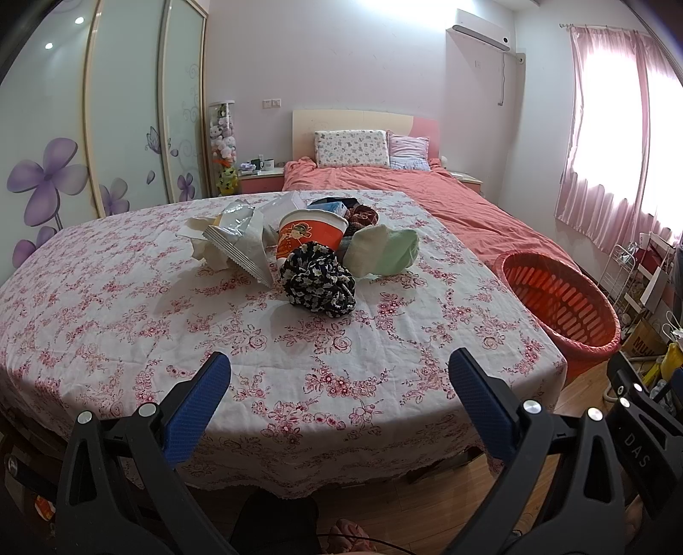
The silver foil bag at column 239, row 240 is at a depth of 10.5 inches.
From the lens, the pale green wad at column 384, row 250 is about 12.1 inches away.
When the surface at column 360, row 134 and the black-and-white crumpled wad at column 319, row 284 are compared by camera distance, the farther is the surface at column 360, row 134.
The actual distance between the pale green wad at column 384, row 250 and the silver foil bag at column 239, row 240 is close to 6.5 inches.
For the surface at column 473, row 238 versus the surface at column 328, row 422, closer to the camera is the surface at column 328, row 422.
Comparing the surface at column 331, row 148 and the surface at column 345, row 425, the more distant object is the surface at column 331, row 148.
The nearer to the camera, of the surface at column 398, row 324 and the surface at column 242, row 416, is the surface at column 242, row 416.
